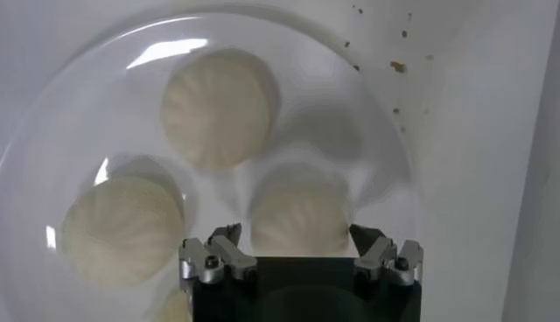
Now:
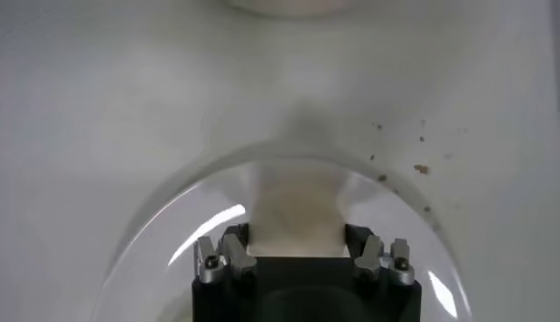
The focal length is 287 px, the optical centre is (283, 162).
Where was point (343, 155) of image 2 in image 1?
[314, 35]
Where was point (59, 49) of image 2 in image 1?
out of view
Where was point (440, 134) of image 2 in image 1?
[426, 31]
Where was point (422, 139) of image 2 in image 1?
[404, 34]
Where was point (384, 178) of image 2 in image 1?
[357, 68]
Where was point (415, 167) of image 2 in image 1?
[391, 64]
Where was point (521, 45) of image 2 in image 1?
out of view
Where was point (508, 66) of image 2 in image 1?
out of view
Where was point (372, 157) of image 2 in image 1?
[347, 44]
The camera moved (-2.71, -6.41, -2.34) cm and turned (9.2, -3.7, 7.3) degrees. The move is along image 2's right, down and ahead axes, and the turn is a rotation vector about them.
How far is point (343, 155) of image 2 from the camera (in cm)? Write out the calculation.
Match in image 1: (314, 35)
Lens distortion: small
Corrected for the turn = (314, 35) rotated by (-9.2, 3.7, -7.3) degrees = (318, 82)
Disparity in y = 82 - 155 = -73 px
Pixels from centre = 82 - 162 = -80 px
Depth = (focal length * move down - pixels from centre * move ahead) / disparity = (287 * (-6.41) - (-80) * (-2.34)) / (-73) = (-1839.67 - 187.2) / (-73) = -2026.87 / (-73) = 27.8 cm
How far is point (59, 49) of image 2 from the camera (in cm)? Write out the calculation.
Match in image 1: out of view, so can't triangulate
Estimated depth: about 27.1 cm
